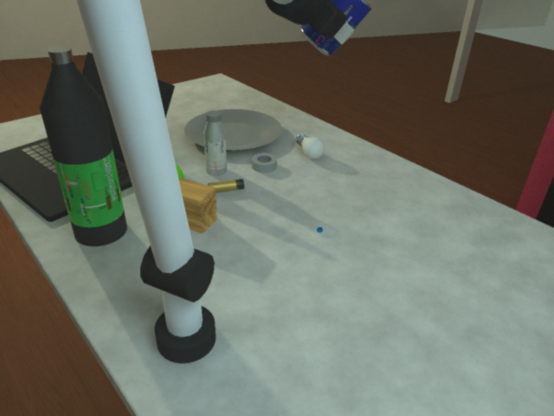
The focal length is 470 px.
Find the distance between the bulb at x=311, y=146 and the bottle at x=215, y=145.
21.6 cm

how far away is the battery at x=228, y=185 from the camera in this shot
92.2 cm

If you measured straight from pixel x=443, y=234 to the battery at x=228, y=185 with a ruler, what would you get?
41.3 cm

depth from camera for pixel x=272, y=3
66.9 cm

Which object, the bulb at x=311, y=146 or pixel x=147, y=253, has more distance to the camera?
The bulb at x=311, y=146

